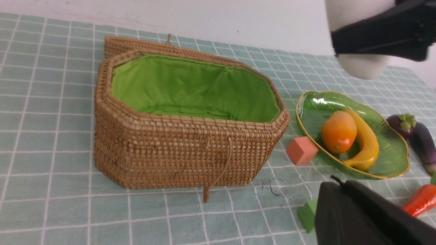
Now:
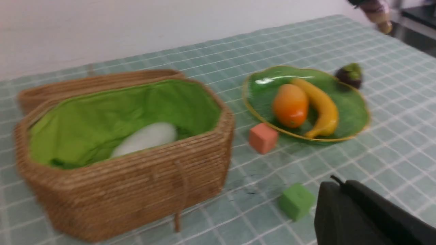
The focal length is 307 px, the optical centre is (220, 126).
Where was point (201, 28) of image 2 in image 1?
[273, 35]
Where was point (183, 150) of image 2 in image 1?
[239, 131]
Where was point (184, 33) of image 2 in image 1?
[256, 35]
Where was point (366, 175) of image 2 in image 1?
hidden
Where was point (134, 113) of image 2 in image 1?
[198, 87]
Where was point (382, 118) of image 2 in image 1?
[418, 174]
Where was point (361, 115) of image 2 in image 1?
[400, 164]
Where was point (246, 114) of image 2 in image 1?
[292, 125]
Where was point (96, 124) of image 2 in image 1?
[164, 85]
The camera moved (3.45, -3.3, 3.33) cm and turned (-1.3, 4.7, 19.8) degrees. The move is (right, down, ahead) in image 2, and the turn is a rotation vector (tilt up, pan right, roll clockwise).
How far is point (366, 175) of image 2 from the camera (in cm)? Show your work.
In image 1: hidden, so can't triangulate
Depth ≈ 54.1 cm
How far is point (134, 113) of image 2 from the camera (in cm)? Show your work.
In image 1: (198, 87)
Lens distortion: small
With the camera's turn undone = (198, 87) rotated by (1.3, -4.7, -19.8) degrees = (160, 94)
Disparity in x = 160 − 134 = 26 px
Pixels from centre = 160 − 220 = -60 px
Depth = (focal length × move right − pixels from centre × move ahead) / disparity = (307 × 3.45 − (-60) × 3.33) / 26 = (1059.15 − (-199.8)) / 26 = 1258.95 / 26 = 48.4 cm
